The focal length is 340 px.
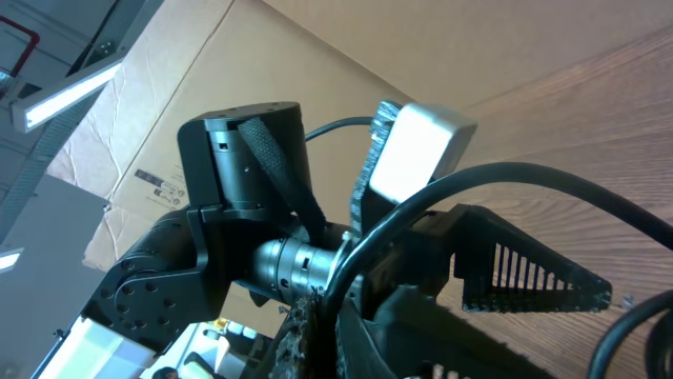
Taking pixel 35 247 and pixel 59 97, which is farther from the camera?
pixel 35 247

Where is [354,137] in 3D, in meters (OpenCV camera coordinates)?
(0.062, -0.148, 1.006)

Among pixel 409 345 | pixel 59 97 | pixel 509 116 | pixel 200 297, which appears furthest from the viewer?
pixel 59 97

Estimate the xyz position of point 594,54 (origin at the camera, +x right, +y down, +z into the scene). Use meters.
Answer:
(0.415, -0.212, 0.538)

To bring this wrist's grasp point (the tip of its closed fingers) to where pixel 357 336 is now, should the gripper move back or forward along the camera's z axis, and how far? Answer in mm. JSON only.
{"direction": "back", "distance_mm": 26}

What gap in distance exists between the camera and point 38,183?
310.3 centimetres

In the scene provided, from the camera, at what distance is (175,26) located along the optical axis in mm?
900

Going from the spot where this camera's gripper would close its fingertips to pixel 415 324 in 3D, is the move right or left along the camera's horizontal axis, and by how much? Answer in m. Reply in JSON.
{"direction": "right", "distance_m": 0.027}

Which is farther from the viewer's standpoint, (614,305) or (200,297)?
(614,305)

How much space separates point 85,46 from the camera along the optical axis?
3040mm

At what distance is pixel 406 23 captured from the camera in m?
0.68

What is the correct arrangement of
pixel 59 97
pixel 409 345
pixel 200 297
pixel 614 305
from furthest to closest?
pixel 59 97 → pixel 614 305 → pixel 200 297 → pixel 409 345

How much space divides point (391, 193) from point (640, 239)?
1.221 feet

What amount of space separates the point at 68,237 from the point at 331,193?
3315 mm

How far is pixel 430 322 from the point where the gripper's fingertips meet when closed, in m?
0.04

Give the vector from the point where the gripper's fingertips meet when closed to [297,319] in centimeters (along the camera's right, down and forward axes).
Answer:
(-0.8, -0.5, -1.8)

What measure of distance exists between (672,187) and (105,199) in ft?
3.38

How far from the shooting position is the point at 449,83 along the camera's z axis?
31.69 inches

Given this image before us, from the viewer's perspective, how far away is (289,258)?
19.8cm

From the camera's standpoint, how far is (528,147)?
0.59 m

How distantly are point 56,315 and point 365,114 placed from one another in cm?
364.2

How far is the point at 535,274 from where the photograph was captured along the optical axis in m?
0.19

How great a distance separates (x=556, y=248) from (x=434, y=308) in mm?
421

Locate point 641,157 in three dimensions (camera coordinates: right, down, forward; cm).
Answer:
(36.6, -3.6, 40.1)

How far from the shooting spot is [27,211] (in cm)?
308.6

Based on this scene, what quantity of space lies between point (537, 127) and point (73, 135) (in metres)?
1.02

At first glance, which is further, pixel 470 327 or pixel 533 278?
pixel 533 278
